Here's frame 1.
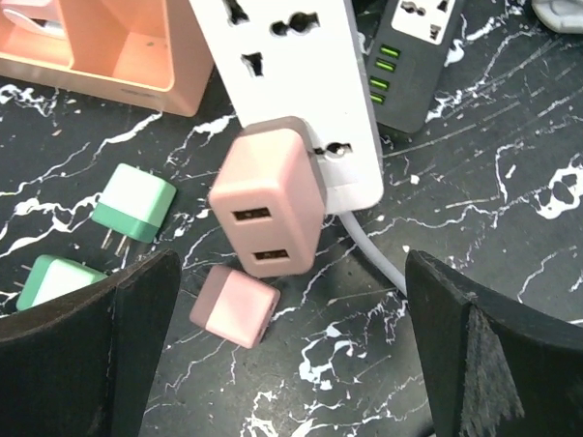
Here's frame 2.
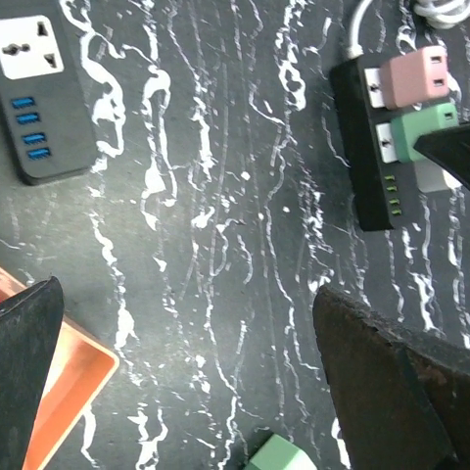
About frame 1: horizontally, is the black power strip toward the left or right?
right
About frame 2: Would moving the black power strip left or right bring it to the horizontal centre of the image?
right
